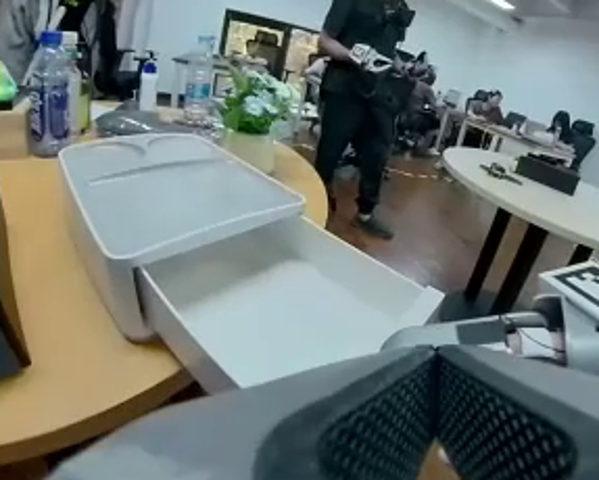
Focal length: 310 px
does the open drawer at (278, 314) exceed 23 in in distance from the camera no
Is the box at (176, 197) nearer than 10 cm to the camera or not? no
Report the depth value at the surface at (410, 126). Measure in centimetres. about 340.9 cm
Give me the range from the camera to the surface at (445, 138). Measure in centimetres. about 363.4 cm
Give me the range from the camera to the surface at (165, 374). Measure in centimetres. about 25.7 cm
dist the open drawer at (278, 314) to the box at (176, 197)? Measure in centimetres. about 14.9 cm
